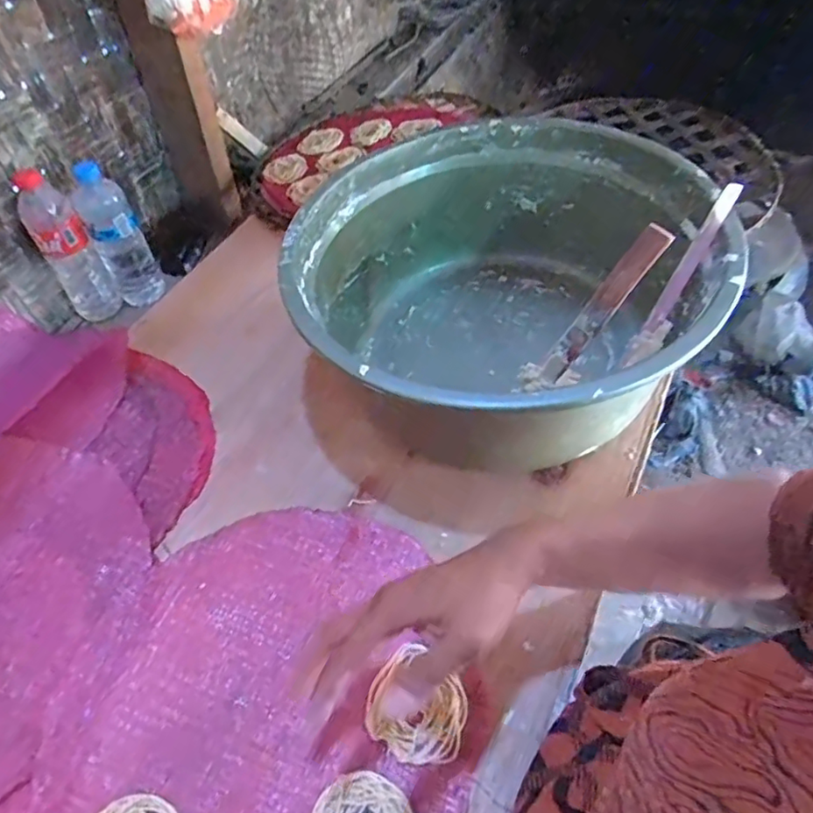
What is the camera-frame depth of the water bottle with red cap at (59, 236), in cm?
85.8
